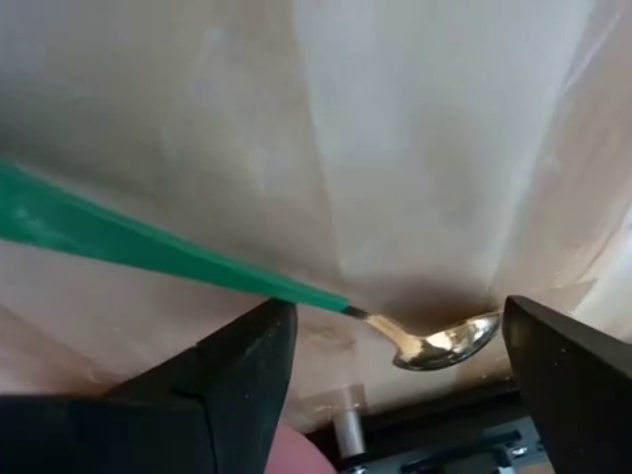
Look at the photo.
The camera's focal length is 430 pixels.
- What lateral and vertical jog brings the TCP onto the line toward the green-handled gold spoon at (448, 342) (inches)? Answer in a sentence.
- You'd go 0.7 in right and 1.0 in down.
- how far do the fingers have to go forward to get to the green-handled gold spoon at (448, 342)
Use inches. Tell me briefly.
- Roughly 0.9 in.
